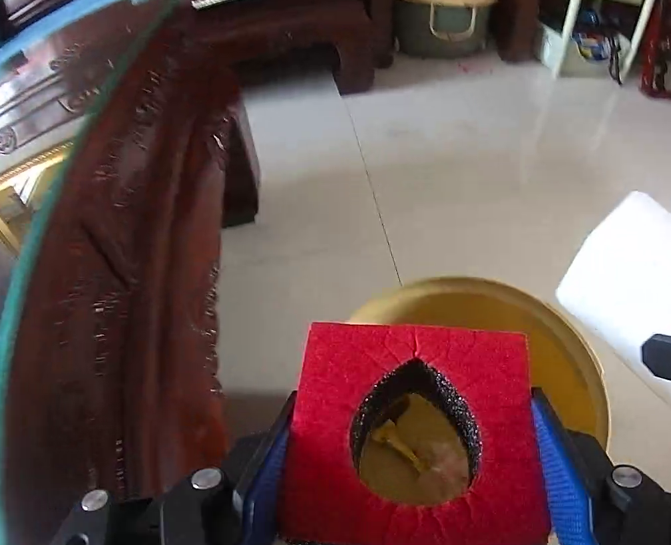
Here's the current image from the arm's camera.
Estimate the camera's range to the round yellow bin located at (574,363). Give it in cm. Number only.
34.6
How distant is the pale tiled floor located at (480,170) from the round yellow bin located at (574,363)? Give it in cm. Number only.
63.2
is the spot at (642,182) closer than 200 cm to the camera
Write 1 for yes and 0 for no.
1
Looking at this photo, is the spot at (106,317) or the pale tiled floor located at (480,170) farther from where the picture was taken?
pale tiled floor located at (480,170)
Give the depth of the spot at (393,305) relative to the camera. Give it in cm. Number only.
40.2
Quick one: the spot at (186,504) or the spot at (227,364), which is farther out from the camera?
spot at (227,364)
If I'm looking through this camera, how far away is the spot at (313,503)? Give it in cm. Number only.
8.2
